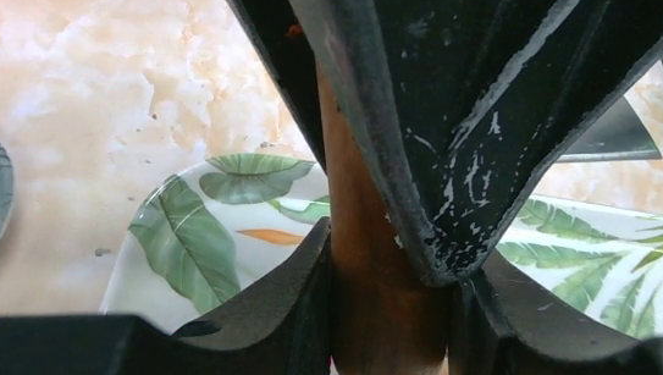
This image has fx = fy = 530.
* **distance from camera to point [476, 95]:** 68 millimetres
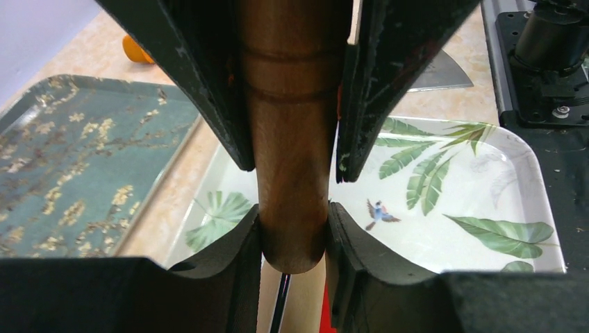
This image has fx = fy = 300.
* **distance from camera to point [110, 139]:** 382 millimetres
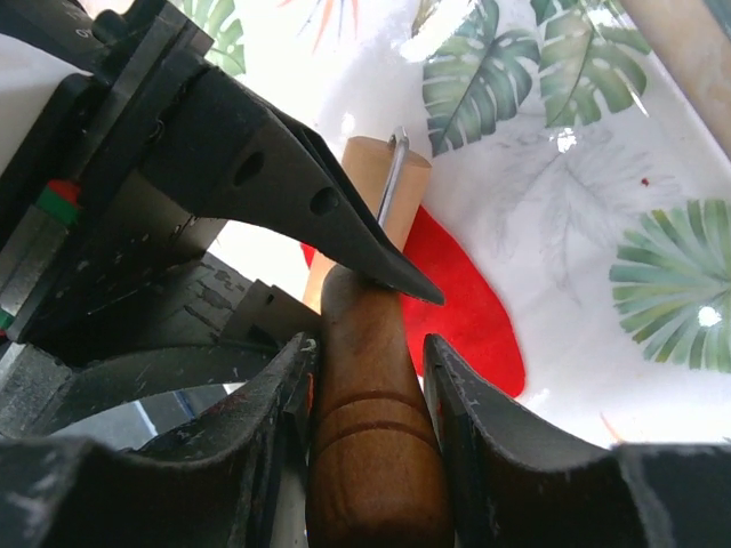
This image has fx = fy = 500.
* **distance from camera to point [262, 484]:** 72 millimetres
